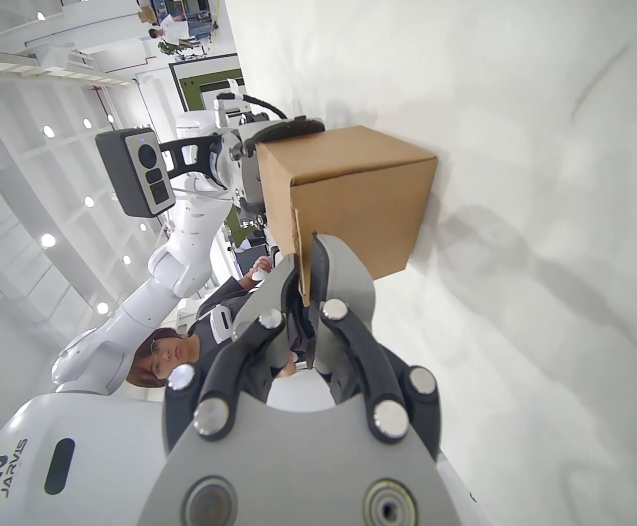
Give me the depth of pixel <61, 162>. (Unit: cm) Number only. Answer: 436.6
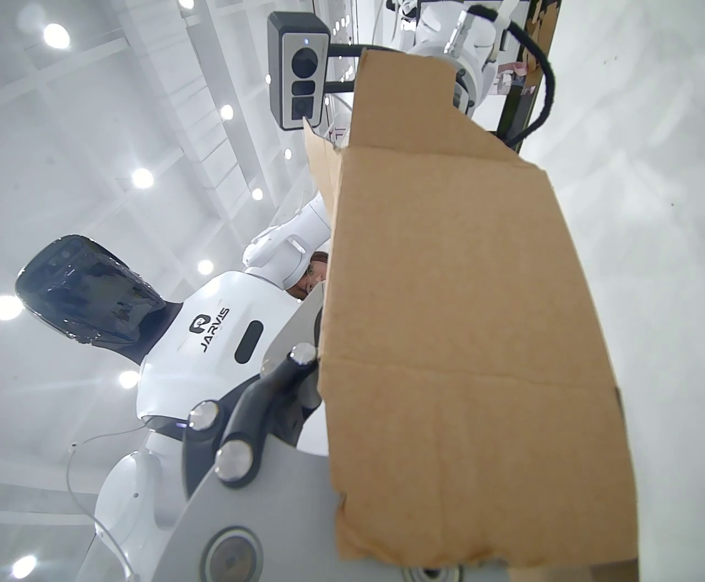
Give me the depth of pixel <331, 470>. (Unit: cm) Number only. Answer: 5.0
